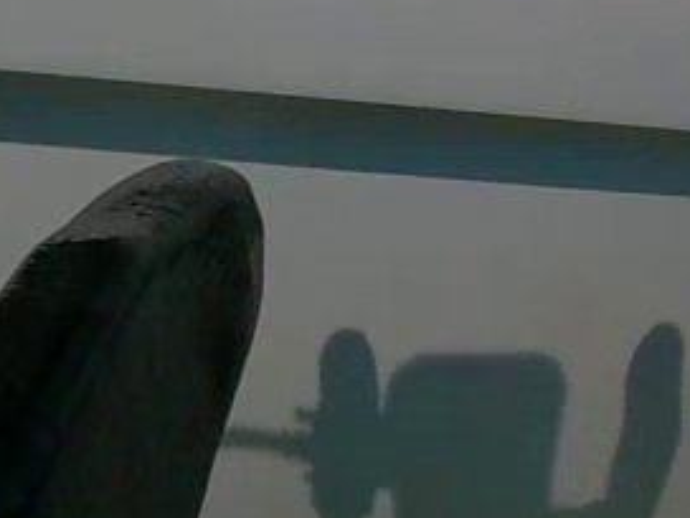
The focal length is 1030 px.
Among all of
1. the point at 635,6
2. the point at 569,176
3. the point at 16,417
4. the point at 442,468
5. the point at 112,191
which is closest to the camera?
the point at 16,417

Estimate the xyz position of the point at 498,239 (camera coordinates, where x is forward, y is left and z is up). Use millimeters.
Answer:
(215, -32, 4)

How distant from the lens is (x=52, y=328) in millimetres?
75

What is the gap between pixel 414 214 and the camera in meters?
0.21

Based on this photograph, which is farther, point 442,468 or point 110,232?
point 442,468

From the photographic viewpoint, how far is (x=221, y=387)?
0.328ft

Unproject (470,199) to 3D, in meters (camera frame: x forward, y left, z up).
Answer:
(0.204, -0.025, 0.012)

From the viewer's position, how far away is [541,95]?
0.16 m

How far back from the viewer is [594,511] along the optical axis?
0.33 meters

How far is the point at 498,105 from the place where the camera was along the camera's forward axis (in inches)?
6.54

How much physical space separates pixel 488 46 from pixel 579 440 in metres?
0.17

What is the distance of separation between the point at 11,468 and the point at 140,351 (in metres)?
0.01

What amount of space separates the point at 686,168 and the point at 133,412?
141mm

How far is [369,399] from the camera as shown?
0.938ft

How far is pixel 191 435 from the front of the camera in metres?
0.09

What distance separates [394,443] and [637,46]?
17.9 centimetres

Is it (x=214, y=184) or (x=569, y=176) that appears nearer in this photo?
(x=214, y=184)

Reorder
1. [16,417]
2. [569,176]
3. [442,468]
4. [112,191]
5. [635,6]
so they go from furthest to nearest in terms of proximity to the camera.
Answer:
[442,468]
[569,176]
[635,6]
[112,191]
[16,417]

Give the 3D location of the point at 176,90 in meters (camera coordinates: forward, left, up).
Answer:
(0.189, 0.030, 0.031)

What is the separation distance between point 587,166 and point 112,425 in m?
0.14

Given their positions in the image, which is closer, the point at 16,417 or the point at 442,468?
the point at 16,417

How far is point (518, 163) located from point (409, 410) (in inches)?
4.44

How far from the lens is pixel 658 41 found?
15.1cm
